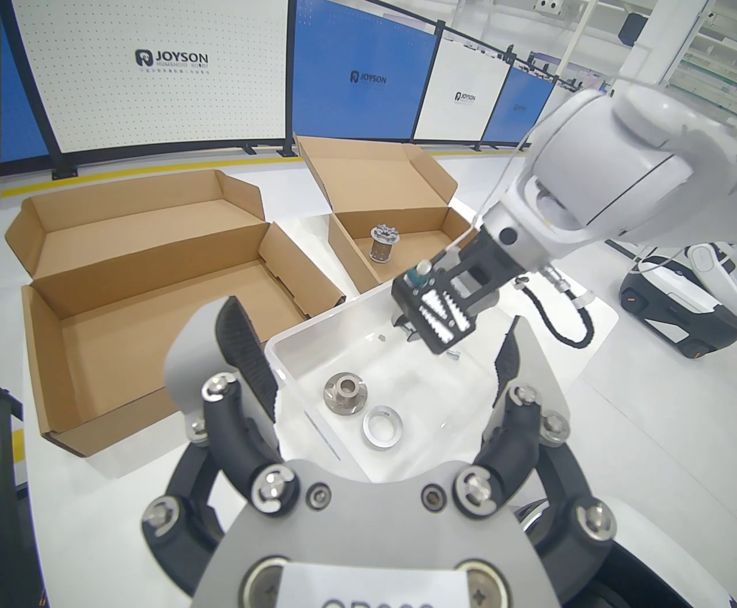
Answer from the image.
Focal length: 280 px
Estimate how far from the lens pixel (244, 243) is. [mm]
464 mm
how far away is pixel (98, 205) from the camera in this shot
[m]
0.449 m
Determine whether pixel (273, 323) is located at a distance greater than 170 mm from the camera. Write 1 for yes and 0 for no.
1
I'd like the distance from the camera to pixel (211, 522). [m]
0.073 m
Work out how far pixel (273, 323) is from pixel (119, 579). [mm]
306 mm
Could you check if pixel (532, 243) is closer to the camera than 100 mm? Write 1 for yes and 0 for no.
0
